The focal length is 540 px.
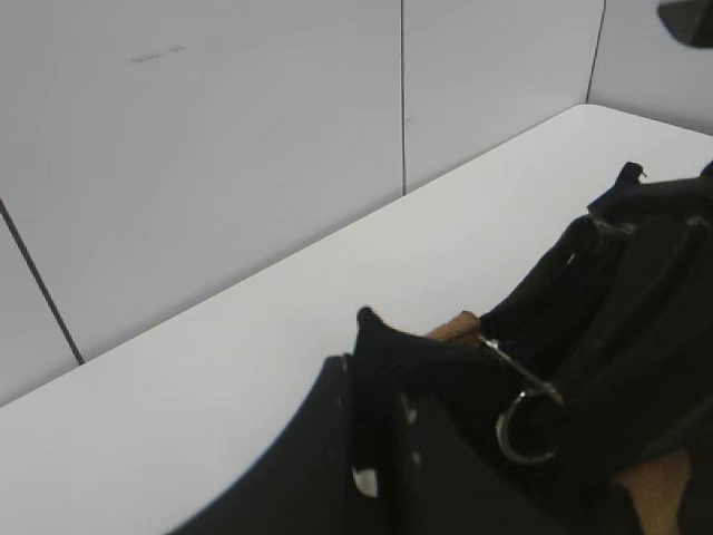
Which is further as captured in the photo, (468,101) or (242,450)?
(468,101)

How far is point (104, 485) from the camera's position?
1.171 feet

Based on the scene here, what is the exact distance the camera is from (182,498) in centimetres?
34.8

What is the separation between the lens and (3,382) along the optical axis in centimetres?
42.0

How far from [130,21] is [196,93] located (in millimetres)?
66

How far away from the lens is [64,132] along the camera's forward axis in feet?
1.204

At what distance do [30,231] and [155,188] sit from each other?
89 millimetres

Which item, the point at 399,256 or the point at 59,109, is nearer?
the point at 59,109

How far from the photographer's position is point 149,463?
1.209ft

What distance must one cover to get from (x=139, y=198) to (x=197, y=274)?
0.093 metres

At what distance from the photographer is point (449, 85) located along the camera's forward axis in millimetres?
572

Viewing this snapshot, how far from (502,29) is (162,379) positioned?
479 mm

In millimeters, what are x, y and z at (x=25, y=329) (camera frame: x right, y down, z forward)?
(-252, 58, 415)

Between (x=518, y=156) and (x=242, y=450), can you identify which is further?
(x=518, y=156)

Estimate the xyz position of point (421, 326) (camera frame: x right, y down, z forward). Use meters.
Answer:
(0.051, 0.061, 0.451)

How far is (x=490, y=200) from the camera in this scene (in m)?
0.584

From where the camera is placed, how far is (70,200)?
390 millimetres

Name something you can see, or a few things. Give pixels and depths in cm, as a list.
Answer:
- pale panelled wall [223, 167]: 45.2 cm
